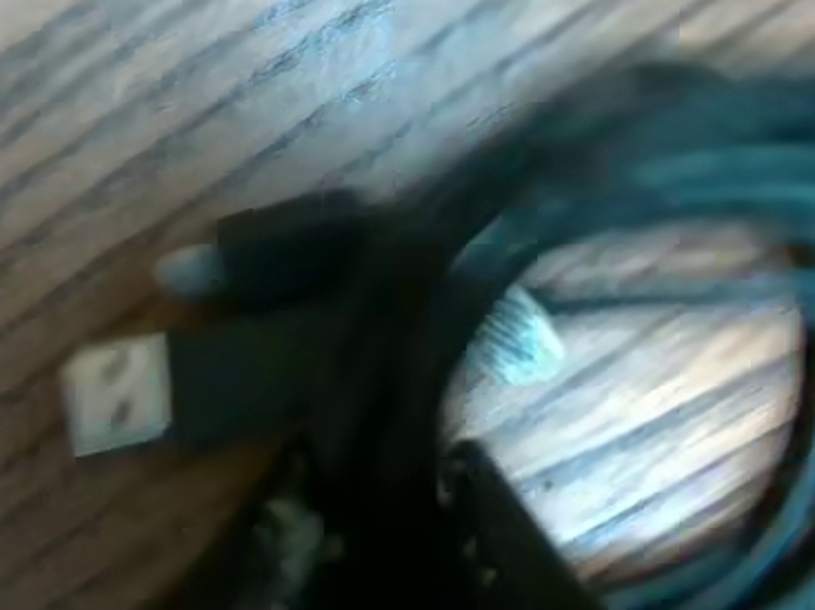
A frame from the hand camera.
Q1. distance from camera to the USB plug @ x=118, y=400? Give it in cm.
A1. 9.4cm

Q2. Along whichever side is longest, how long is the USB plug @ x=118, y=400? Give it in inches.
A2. 1.3in

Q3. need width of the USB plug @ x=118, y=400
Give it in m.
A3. 0.016m

